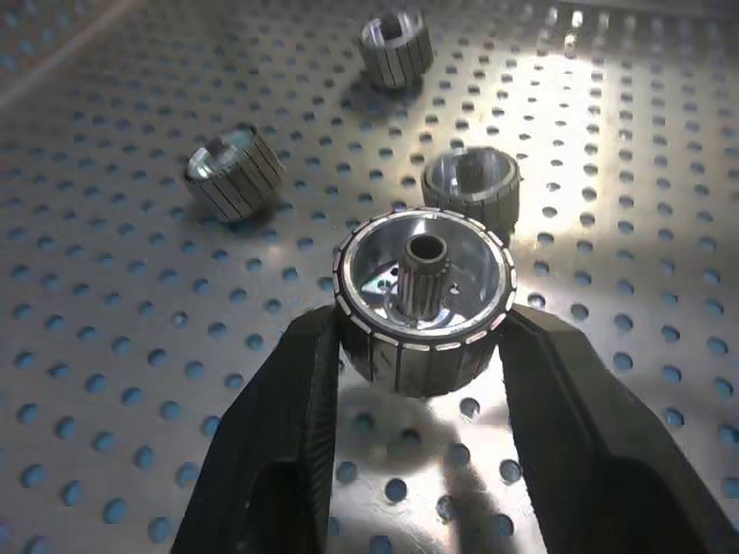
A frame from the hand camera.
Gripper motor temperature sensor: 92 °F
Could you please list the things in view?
Four cylindrical metal parts, black gripper fingers, perforated metal surface
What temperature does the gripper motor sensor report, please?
92 °F
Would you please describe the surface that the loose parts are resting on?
They are resting on a shiny metal surface perforated with many small round holes.
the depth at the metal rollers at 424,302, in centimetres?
About 9.6 centimetres
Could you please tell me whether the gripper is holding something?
Yes, it is.
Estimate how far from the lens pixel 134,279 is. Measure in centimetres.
About 16.9 centimetres
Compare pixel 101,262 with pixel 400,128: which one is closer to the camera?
Pixel 101,262
